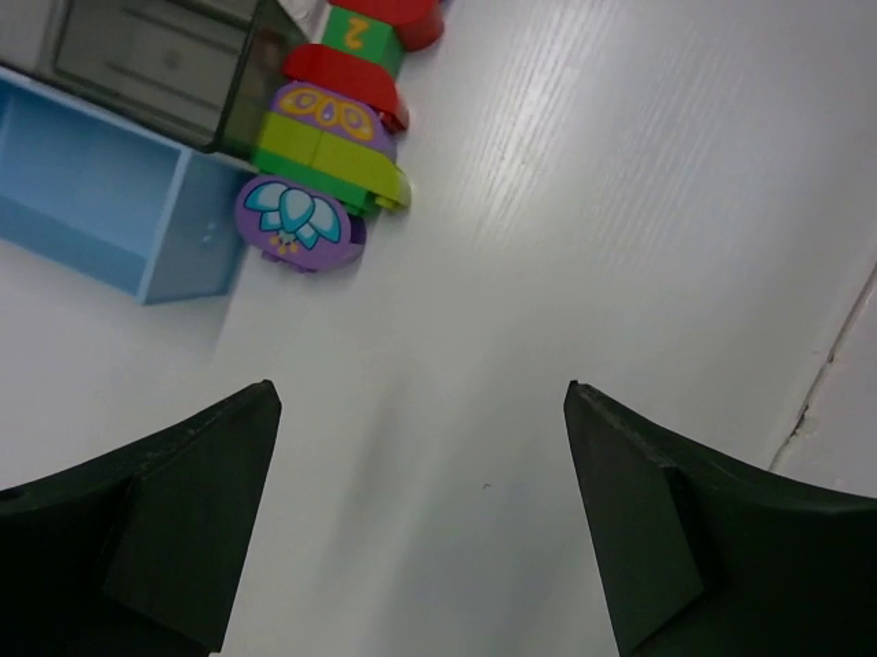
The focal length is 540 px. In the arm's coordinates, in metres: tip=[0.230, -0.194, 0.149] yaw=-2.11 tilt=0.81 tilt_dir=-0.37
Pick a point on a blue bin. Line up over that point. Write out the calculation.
Blue bin: pixel (104, 197)
Where the gripper would land: (477, 342)
Error right in the picture ≈ -0.217 m
Error up in the picture ≈ 0.086 m
Picture right, in the arm's axes = (cos(yaw), sin(yaw)) = (cos(-2.11), sin(-2.11)) = (-0.513, -0.858)
Picture up, in the arm's axes = (-sin(yaw), cos(yaw)) = (0.858, -0.513)
Move = error right · picture right + error up · picture up = -0.217 · (-0.513, -0.858) + 0.086 · (0.858, -0.513) = (0.185, 0.142) m
Goal = tip + move = (0.230, -0.194) + (0.185, 0.142) = (0.415, -0.052) m
Length of the move = √(0.185² + 0.142²) = 0.233 m
Lined up before the move (within 0.02 m)? 0.233 ≥ 0.02, so no
